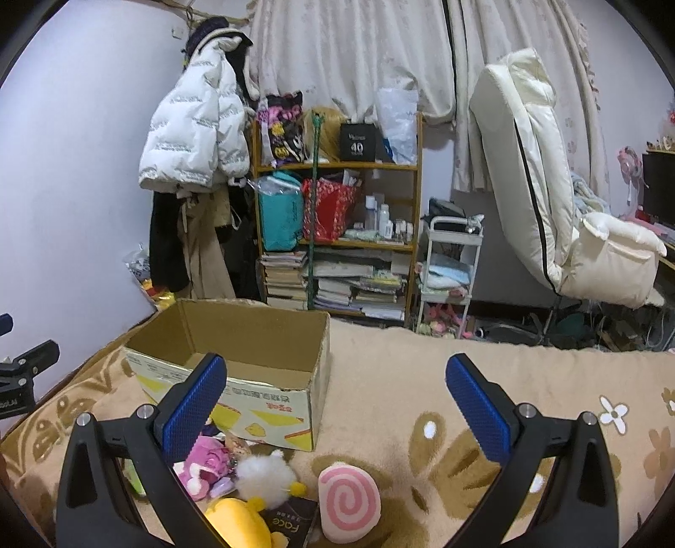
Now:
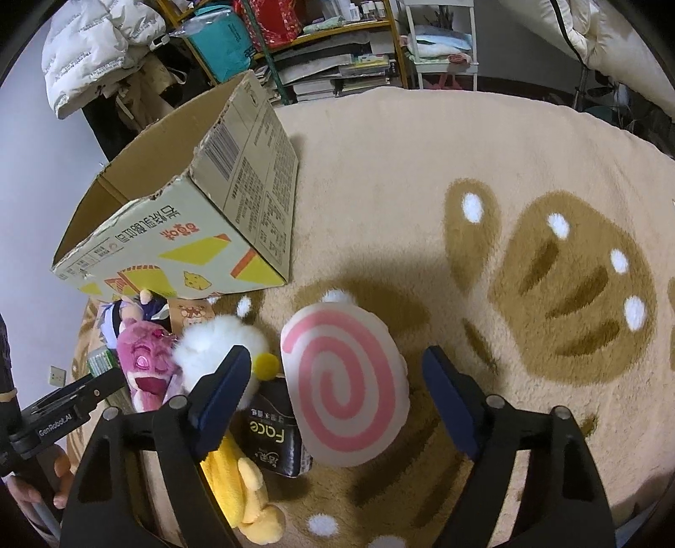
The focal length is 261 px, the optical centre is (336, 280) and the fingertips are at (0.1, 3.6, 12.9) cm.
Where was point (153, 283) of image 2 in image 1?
[221, 417]
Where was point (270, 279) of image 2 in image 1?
[305, 446]
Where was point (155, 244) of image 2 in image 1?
[255, 404]
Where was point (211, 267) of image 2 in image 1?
[276, 429]
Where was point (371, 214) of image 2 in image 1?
[369, 423]
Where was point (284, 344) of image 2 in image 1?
[321, 479]
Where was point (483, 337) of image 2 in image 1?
[422, 496]
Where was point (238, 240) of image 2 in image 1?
[307, 423]
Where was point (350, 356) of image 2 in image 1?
[357, 489]
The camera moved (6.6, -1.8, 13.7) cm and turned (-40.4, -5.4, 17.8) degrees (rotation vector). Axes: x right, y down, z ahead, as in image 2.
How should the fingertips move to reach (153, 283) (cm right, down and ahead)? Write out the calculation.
Same point in image 1: (221, 417)
Lens distortion: too large to triangulate
Depth ≈ 17.2 cm
Right of the camera ≈ -14.7 cm
Down from the camera ≈ 0.3 cm
From the fingertips = (right, down, depth) − fingertips = (-14.7, 0.3, 17.2) − (0.1, 3.6, 12.9) = (-14.8, -3.3, 4.3) cm
Between the fingers? no
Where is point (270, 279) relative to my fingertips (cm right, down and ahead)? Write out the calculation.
Same point in image 1: (305, 446)
Lens distortion: noticeable, but triangulation still works here
With the camera's turn undone = (305, 446) rotated by (40.4, 5.4, -17.8) degrees = (351, 244)
Shift in x = 351 − 270 = 81 px
Pixels from centre = 351 − 336 = 15 px
Depth = (focal length × move right − pixels from centre × move ahead) ÷ shift = (261 × 6.6 − 15 × 13.7) ÷ 81 = (1722.6 − 205.5) ÷ 81 = 1517.1 ÷ 81 = 18.7 cm
Right of the camera = (x − centre x) × depth ÷ focal length = (270 − 336) × 18.7 ÷ 261 = -4.7 cm
Down from the camera = (y − centre y) × depth ÷ focal length = (279 − 280) × 18.7 ÷ 261 = -0.1 cm
From the fingertips = (right, down, depth) − fingertips = (-4.7, -0.1, 18.7) − (0.1, 3.6, 12.9) = (-4.8, -3.7, 5.8) cm
Between the fingers? no
